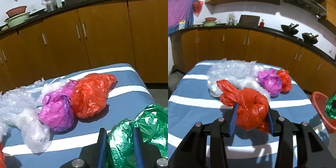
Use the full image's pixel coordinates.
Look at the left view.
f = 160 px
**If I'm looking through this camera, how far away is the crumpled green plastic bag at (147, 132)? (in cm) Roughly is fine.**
11 cm.

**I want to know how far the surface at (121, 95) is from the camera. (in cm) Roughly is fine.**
35 cm.

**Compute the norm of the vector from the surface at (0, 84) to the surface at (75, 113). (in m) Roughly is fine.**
1.32 m.

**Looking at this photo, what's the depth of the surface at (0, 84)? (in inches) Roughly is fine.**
54 in.

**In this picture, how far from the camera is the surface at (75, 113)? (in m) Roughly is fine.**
0.31 m.

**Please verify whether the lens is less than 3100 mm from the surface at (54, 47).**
Yes.

